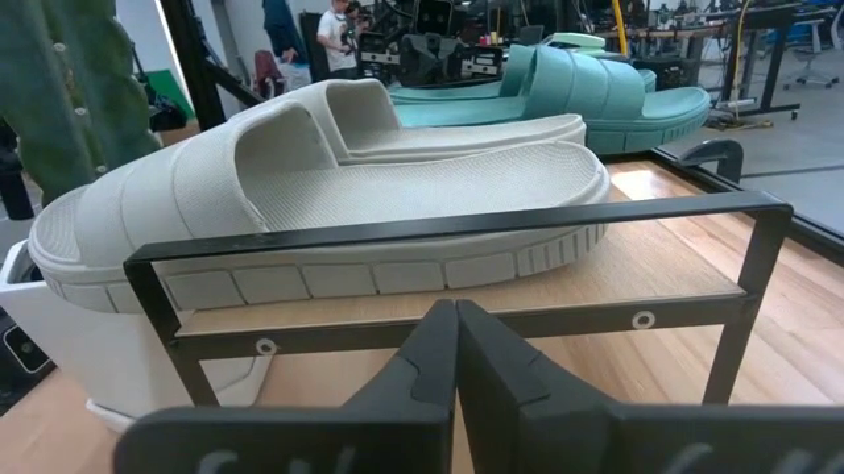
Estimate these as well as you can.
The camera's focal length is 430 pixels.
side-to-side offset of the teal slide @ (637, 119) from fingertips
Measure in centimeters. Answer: right 13.3 cm
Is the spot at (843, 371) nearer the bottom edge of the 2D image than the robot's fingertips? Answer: yes
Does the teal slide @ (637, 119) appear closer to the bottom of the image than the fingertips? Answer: no
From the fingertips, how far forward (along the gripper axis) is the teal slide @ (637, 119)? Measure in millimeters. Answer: 195 mm
